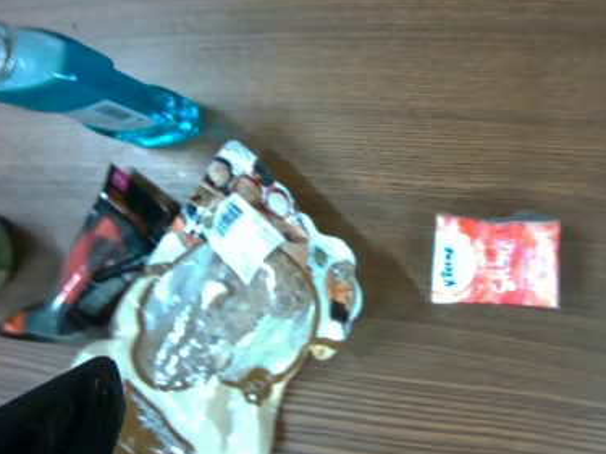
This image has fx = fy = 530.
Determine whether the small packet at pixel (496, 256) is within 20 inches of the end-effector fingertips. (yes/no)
Yes
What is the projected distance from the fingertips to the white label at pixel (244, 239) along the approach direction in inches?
8.4 inches.
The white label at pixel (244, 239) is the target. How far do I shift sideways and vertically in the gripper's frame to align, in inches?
Go 3.3 inches to the left and 3.6 inches down.
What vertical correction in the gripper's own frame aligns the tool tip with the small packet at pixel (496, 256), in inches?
It's 3.4 inches down in the gripper's frame.
